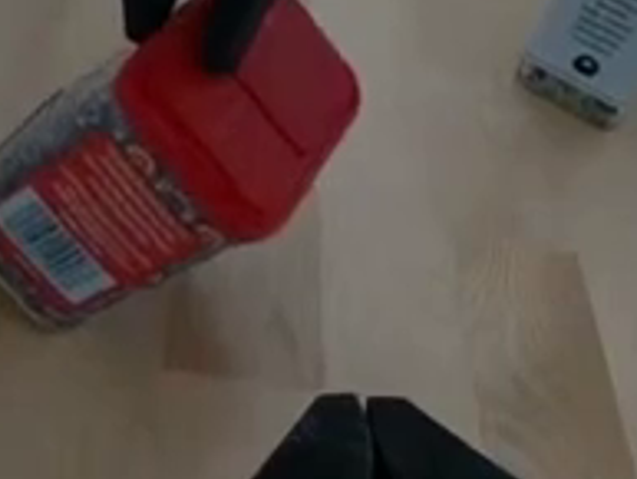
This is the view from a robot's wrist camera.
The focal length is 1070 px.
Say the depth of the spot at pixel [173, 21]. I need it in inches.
8.9 inches
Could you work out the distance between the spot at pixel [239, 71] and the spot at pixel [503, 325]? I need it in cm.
13.0 centimeters
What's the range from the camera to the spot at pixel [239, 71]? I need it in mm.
228 millimeters
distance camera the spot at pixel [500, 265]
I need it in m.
0.335 meters
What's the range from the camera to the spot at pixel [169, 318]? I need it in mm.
290 millimeters
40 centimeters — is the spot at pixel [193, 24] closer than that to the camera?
yes
